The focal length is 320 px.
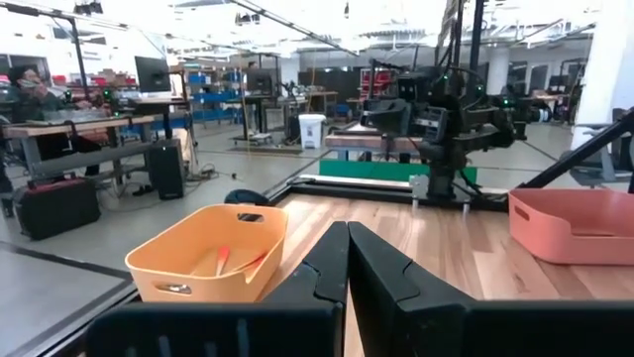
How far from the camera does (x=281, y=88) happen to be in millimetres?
5638

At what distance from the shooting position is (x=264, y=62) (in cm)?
548.7

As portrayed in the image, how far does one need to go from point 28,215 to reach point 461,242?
125.63 inches

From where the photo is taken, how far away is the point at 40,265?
2199 millimetres

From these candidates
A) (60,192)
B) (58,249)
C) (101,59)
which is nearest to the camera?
(58,249)

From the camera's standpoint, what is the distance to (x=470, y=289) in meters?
0.427

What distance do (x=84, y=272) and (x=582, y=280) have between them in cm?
258.6

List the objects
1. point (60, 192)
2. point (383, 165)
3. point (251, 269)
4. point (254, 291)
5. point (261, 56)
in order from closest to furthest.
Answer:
point (254, 291) → point (251, 269) → point (383, 165) → point (60, 192) → point (261, 56)

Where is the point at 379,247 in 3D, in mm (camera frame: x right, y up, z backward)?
(16, -17, -83)

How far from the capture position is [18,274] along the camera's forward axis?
2089mm

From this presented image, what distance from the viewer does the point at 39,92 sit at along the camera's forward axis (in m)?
2.935

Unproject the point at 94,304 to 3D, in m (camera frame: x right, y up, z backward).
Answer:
(-1.251, -0.689, -1.769)

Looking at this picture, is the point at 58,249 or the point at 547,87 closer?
the point at 58,249

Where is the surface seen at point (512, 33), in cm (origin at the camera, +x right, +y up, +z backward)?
(278.2, 212.4, -456.2)

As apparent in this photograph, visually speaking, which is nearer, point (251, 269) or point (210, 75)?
point (251, 269)

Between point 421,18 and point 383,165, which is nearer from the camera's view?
point 383,165

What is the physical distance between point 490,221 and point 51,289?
242.0cm

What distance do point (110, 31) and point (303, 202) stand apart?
525.2 cm

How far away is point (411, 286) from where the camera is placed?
63 mm

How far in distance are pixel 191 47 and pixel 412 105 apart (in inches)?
218.77

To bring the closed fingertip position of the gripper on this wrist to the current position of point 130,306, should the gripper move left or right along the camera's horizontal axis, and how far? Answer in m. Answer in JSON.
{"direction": "left", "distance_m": 0.031}

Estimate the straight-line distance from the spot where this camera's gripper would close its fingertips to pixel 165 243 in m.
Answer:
0.385

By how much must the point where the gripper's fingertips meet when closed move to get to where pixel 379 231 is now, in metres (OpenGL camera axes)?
(0.105, -0.076, -0.500)

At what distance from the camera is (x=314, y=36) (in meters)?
5.241

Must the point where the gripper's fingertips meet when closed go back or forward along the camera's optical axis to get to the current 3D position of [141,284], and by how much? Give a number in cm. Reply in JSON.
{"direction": "forward", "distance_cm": 23.2}

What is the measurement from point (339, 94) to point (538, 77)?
298.1 centimetres

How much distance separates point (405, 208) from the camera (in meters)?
0.725
